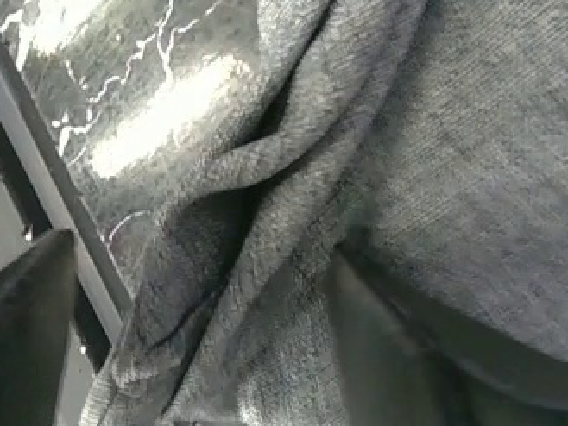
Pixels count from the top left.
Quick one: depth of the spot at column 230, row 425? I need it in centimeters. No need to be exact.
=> 22
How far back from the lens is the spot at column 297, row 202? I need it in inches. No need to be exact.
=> 5
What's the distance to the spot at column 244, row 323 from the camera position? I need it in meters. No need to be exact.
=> 0.15
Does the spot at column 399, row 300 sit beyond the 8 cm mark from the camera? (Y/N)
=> Y
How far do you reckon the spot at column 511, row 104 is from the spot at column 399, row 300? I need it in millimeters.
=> 49
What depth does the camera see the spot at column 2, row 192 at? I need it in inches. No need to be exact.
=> 10
